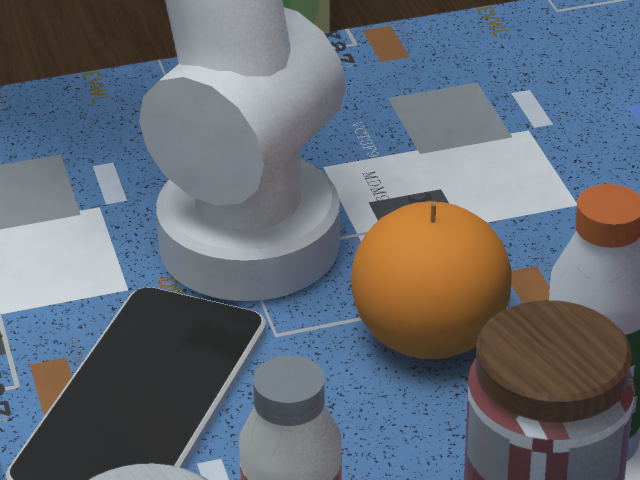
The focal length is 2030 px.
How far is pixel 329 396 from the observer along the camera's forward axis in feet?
3.320

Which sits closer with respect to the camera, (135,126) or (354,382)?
(354,382)

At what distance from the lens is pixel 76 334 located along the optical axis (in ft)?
3.451

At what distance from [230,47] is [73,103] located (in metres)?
0.246

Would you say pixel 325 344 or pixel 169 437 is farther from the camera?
pixel 325 344

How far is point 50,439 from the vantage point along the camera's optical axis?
3.207 feet

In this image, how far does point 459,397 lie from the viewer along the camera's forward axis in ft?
3.314

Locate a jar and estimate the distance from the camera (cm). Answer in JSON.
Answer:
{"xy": [549, 396], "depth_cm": 80.2}

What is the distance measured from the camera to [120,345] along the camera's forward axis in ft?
3.385

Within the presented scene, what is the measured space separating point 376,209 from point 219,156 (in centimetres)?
14.3

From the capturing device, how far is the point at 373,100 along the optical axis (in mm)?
1221

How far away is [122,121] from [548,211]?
26.1 centimetres

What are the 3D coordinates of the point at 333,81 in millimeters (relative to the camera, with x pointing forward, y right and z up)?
(1050, 7, 82)

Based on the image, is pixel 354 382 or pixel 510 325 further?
pixel 354 382

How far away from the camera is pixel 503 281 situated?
3.293 feet

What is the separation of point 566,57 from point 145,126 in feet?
1.086

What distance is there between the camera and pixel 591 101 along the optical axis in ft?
3.994

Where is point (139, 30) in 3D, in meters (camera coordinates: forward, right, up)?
(2.992, -0.266, 0.308)
